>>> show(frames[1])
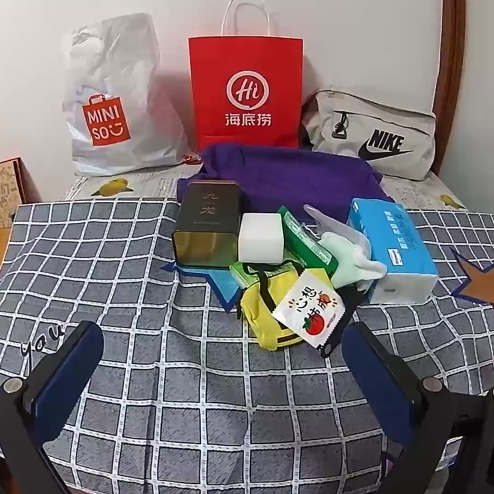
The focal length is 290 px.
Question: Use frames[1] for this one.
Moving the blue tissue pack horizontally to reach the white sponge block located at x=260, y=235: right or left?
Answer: left

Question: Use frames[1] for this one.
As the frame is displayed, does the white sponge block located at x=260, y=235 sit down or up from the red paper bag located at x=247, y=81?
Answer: down

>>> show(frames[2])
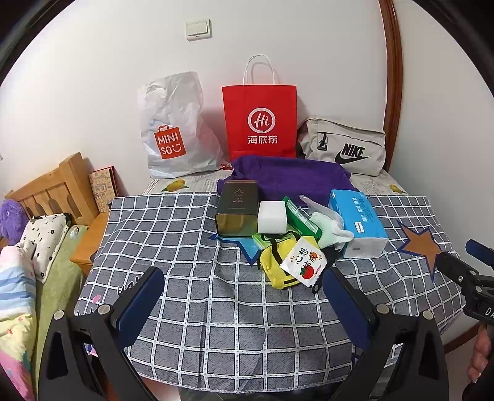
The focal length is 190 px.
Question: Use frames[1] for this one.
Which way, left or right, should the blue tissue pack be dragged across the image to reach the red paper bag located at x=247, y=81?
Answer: left

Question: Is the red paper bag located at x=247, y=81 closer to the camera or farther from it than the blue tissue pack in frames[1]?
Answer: farther

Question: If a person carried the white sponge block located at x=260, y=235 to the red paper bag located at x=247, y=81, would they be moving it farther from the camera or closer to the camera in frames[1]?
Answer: farther

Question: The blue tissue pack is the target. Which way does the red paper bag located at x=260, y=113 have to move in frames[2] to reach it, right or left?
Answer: right

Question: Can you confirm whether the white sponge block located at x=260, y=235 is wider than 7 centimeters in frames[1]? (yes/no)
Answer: No.

